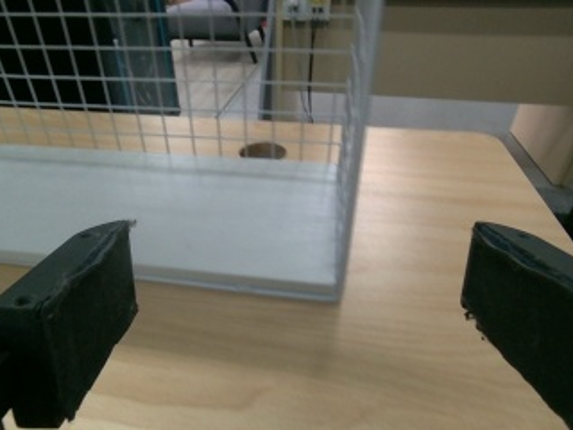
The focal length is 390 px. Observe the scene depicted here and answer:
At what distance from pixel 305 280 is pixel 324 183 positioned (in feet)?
0.37

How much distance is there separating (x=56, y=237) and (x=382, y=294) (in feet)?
0.75

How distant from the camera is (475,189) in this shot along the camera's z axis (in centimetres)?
35.6

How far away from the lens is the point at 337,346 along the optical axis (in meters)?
0.22

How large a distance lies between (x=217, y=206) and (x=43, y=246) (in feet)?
0.41

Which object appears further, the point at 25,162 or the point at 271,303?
the point at 25,162

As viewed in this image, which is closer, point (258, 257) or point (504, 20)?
point (258, 257)

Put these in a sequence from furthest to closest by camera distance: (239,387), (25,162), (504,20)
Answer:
(504,20) → (25,162) → (239,387)

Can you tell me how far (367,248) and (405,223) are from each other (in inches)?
1.82

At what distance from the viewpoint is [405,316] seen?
237 millimetres

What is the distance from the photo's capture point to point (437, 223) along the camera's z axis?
0.31 metres

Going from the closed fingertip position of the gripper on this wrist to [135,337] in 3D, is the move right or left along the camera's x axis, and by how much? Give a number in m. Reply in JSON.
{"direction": "left", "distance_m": 0.090}

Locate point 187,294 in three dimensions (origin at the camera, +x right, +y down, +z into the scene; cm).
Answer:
(-6.4, 5.1, 24.8)

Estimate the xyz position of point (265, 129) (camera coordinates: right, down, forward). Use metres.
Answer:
(-0.025, -0.102, 0.466)

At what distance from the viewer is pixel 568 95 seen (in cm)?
156.7

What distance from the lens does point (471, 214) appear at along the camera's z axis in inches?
12.77

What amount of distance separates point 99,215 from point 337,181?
190 mm

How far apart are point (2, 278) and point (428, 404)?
274mm

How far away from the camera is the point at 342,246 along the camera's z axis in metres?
0.23

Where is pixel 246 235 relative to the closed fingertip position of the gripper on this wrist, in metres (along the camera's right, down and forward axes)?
(-0.031, 0.008, 0.161)

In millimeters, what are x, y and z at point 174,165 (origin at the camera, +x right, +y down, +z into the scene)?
(-102, -45, 348)

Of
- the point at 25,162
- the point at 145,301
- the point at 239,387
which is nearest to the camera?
the point at 239,387

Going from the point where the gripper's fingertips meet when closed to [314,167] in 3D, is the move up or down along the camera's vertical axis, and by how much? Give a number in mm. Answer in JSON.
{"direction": "up", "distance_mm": 49}

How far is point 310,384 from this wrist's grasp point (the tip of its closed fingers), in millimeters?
119

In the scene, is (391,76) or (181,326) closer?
(181,326)

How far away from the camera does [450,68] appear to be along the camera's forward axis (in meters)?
1.46

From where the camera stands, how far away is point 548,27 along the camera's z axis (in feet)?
4.59
